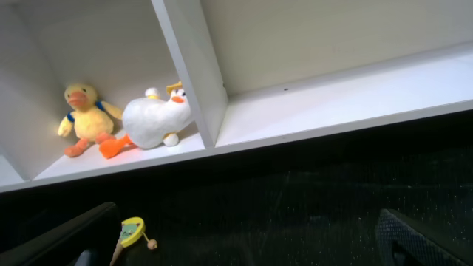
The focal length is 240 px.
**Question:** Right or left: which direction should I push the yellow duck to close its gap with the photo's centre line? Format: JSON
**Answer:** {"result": "right"}

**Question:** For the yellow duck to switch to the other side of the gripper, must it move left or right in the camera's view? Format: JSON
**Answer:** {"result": "right"}

